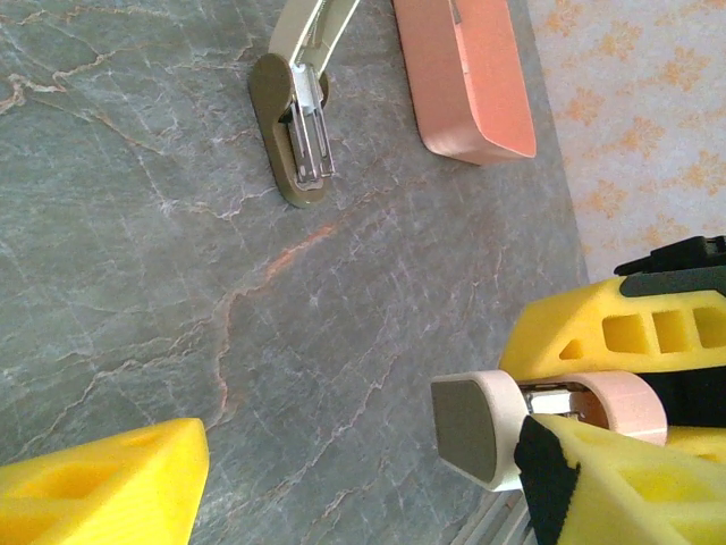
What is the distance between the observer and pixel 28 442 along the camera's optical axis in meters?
0.119

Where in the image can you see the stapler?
(533, 410)

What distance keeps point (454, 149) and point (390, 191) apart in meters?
0.073

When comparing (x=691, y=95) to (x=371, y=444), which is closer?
(x=371, y=444)

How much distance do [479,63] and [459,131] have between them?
14.9 cm

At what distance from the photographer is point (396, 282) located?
0.869 ft

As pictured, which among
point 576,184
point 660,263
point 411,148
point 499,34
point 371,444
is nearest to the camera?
point 660,263

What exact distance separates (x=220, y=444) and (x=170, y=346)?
0.040 m

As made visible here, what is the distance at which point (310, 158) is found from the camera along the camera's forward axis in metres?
0.197

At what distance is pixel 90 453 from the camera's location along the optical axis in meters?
0.075

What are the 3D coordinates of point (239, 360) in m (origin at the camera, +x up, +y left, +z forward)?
(-0.034, 0.046, 0.174)

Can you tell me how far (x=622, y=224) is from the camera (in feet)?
2.106

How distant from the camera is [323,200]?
228mm

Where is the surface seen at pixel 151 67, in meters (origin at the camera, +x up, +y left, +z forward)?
(0.077, 0.077, 0.166)

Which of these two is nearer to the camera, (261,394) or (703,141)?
(261,394)

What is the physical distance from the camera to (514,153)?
0.339 metres

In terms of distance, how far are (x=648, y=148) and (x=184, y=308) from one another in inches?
26.63

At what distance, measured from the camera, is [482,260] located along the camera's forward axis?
365 millimetres
